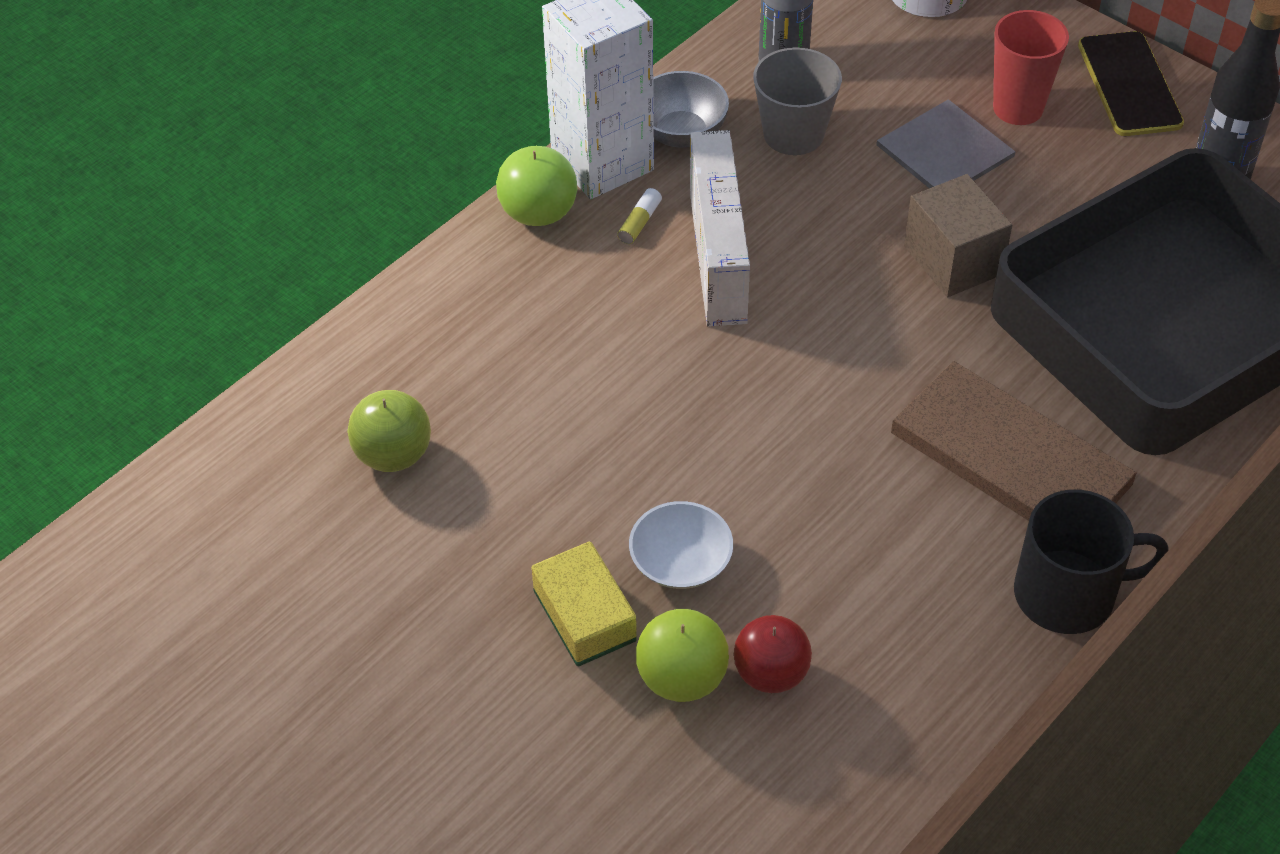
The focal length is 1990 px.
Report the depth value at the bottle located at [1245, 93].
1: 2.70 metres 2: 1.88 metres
2: 1.88 metres
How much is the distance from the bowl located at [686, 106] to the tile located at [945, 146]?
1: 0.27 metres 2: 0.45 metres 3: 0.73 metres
1: 0.27 metres
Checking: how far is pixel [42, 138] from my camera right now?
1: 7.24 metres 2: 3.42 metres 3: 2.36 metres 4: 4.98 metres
2: 3.42 metres
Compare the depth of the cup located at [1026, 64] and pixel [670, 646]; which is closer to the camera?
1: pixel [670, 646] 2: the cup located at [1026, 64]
1: pixel [670, 646]
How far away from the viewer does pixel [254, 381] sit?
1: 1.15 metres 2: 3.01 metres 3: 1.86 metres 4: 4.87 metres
3: 1.86 metres
